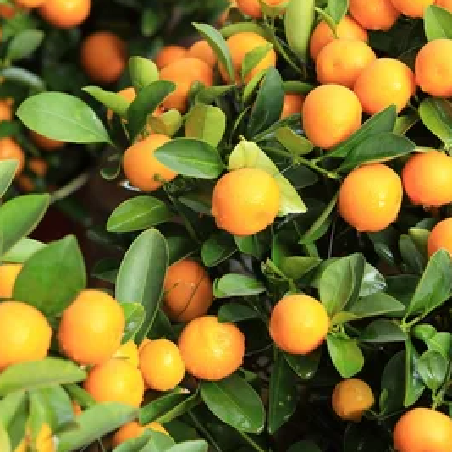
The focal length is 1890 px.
**Question:** Estimate the actual length of the green leaf at pixel (144, 276). [millimetres] Digits only.
**Answer:** 64

**Question:** How wide do my fingers need to spread to hold the green leaf at pixel (144, 276)? [millimetres] Digits only.
**Answer:** 27

**Question:** How far away does the green leaf at pixel (144, 276) sit from the point where this was shot? [millimetres] Digits only.
**Answer:** 1074

